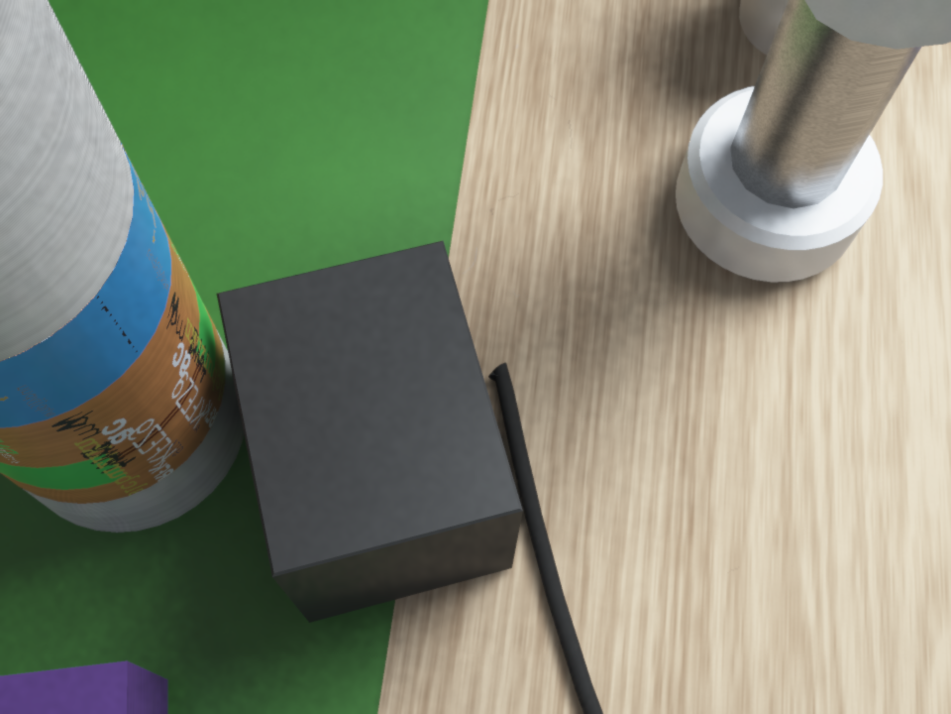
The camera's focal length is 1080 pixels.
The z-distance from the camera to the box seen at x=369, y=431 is 329 mm.
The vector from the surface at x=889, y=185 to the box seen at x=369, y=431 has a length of 264 mm.
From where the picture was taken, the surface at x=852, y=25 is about 310 mm away.
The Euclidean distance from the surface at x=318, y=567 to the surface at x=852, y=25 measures 220 mm.
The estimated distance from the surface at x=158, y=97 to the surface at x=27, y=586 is 216 mm.
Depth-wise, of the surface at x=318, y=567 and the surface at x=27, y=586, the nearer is the surface at x=318, y=567.
